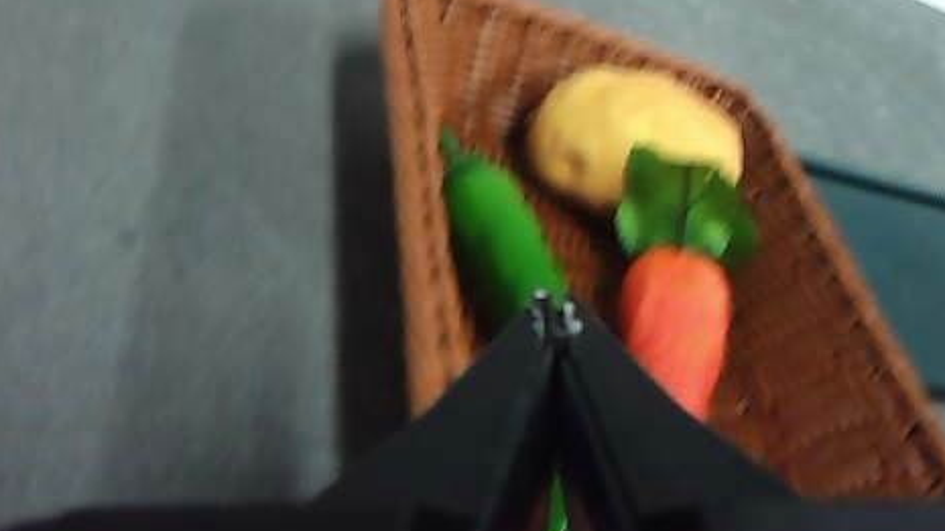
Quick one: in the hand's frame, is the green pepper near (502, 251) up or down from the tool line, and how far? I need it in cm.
The up/down move of the end effector in its own frame that lines it up with the green pepper near (502, 251) is 7.0 cm down.
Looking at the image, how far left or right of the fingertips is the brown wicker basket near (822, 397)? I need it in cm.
That's 9.8 cm to the right.
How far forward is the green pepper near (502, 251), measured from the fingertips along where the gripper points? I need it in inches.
About 6.2 in, forward only.
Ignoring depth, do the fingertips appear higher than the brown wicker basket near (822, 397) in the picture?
Yes.
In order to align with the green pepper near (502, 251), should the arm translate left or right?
Left, no doubt.
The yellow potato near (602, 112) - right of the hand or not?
yes
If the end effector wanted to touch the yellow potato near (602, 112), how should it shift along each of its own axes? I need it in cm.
The fingertips will meet the yellow potato near (602, 112) after a gripper-frame move of 1.8 cm to the right, 4.4 cm down and 22.4 cm forward.
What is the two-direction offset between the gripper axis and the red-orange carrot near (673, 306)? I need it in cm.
Move the gripper 4.1 cm to the right and 9.4 cm down.
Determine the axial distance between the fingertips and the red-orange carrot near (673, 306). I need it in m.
Approximately 0.163 m.
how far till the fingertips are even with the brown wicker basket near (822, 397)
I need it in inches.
It's 6.7 in.
